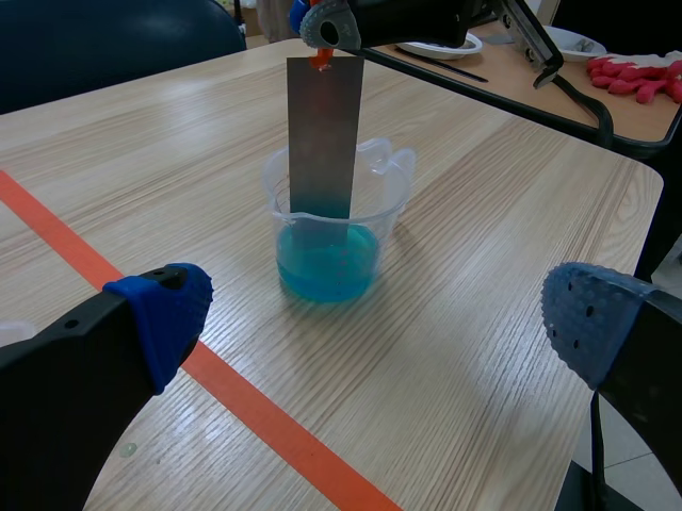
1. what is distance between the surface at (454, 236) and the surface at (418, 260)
roughly 5cm
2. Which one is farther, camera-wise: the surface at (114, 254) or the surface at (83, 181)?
the surface at (83, 181)
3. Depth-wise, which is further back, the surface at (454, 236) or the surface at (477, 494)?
the surface at (454, 236)
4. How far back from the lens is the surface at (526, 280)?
roughly 34cm
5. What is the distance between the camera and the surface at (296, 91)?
roughly 21cm
